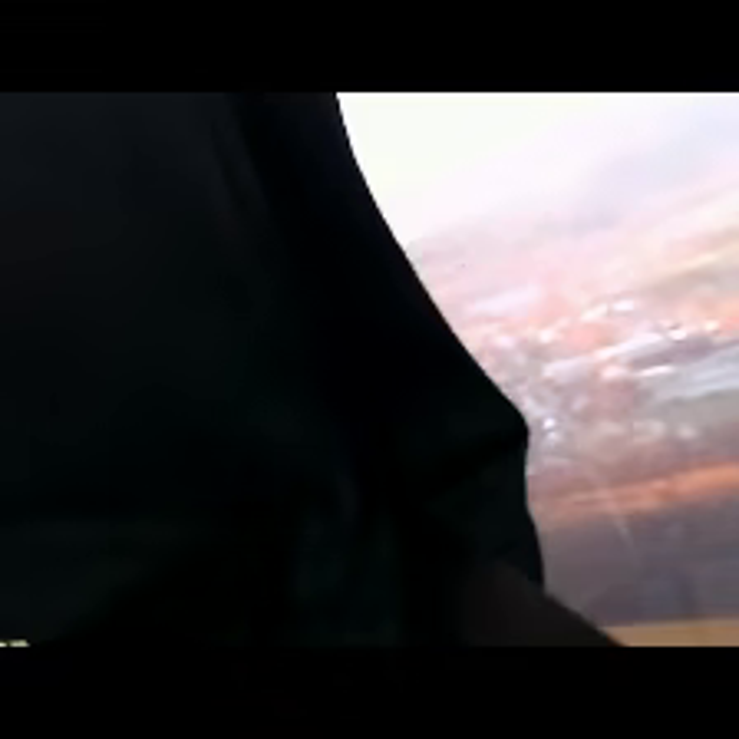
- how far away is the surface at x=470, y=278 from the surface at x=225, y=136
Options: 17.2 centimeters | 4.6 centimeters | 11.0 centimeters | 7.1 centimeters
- 7.1 centimeters
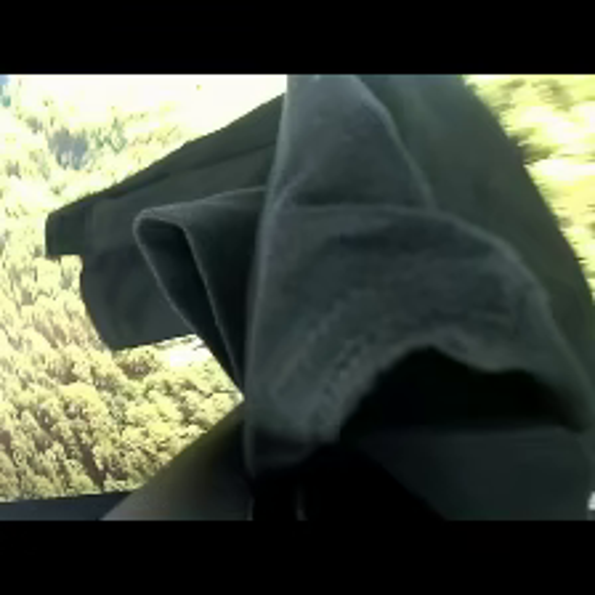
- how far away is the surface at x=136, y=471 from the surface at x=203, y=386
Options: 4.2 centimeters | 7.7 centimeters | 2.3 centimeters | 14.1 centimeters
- 14.1 centimeters
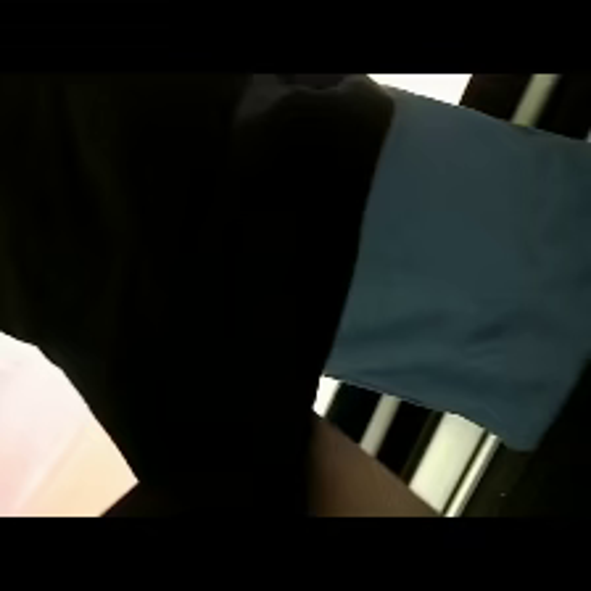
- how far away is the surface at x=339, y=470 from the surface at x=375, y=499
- 1.2 centimeters
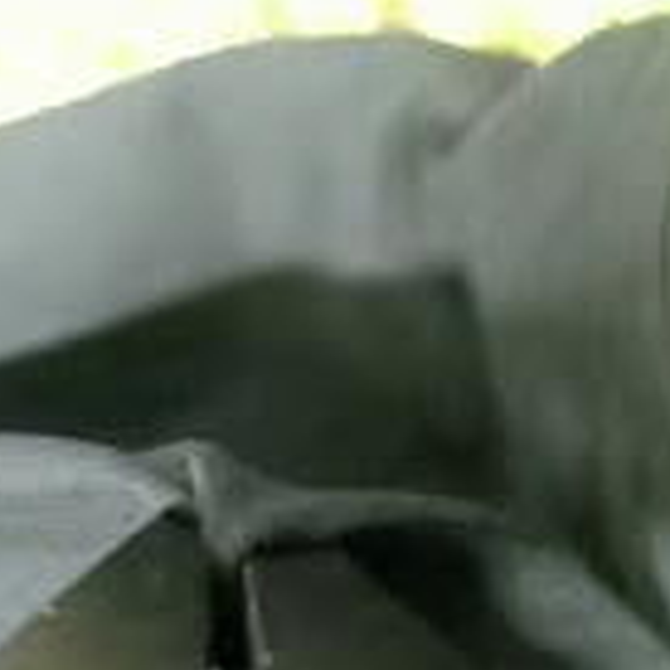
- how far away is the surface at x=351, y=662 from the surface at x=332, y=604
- 1.4 centimeters
